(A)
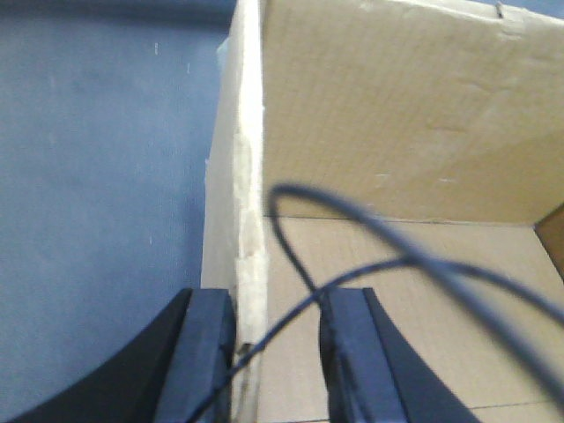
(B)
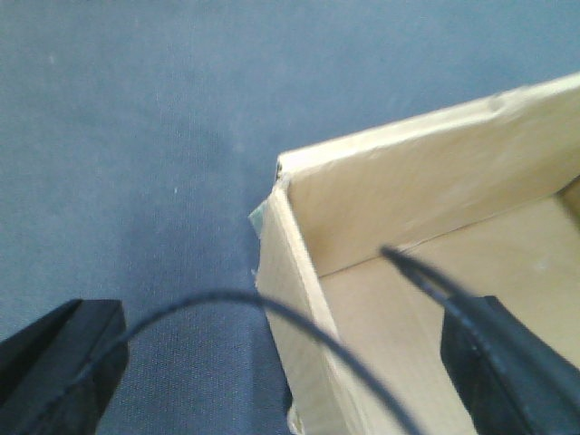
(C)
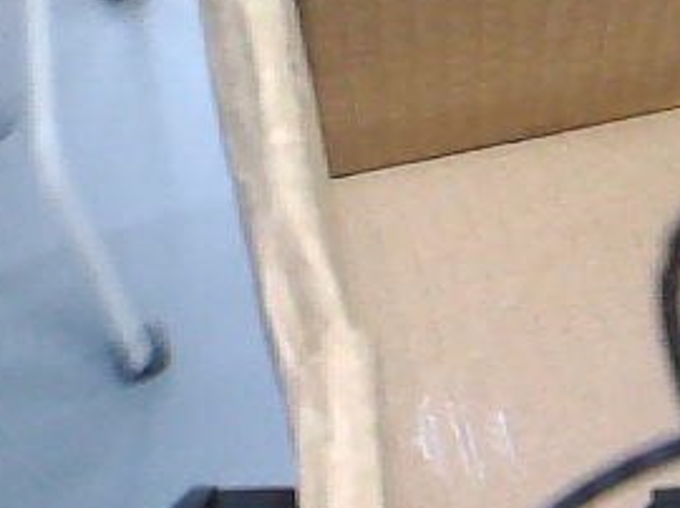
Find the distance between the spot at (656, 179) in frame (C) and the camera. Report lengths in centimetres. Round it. 35
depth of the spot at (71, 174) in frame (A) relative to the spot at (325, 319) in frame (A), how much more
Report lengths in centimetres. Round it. 49
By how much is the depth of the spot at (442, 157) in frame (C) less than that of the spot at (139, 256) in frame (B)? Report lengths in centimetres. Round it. 6
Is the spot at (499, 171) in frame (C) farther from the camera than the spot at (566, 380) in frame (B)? Yes
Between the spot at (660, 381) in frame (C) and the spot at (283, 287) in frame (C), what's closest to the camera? spot at (283, 287) in frame (C)
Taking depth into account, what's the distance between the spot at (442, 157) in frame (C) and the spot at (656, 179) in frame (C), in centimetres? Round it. 6
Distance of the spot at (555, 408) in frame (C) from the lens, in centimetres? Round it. 32
